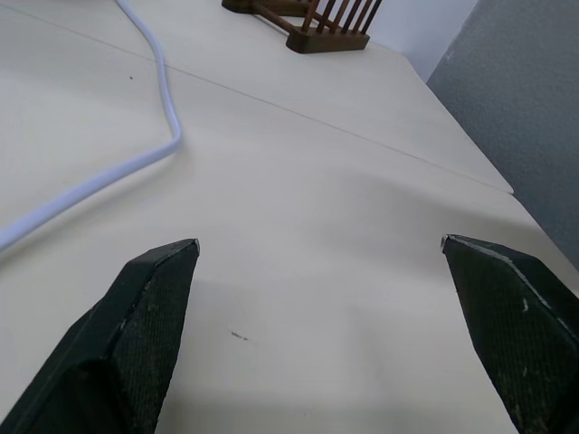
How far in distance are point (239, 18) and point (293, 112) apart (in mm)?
208

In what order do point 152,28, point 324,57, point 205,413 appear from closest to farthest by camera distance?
point 205,413, point 152,28, point 324,57

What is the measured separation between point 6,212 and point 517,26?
65.5cm

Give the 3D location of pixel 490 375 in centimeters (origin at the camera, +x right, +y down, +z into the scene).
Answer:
(4.6, 3.6, 7.9)

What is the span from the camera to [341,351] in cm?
12.5

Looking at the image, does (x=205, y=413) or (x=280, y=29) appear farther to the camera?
(x=280, y=29)

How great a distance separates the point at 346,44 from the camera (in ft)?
1.525

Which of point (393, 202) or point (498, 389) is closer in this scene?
point (498, 389)

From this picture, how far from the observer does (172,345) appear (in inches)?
3.18

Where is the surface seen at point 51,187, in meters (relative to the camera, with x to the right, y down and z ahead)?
(-0.088, -0.011, 0.129)

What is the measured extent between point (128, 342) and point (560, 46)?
1.975 ft

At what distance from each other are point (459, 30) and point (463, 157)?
391 mm

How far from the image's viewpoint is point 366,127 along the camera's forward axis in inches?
12.18

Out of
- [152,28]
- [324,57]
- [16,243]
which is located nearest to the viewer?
[16,243]

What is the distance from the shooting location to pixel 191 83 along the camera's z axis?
0.783 feet

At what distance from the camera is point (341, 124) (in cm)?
29.2

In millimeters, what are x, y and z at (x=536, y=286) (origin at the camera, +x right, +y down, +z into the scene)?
(48, 13, 67)

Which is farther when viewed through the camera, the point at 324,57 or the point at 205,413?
the point at 324,57

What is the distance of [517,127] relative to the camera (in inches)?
19.28

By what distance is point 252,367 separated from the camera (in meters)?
0.105

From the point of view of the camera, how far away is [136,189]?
0.475 feet

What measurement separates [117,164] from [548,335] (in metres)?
0.157
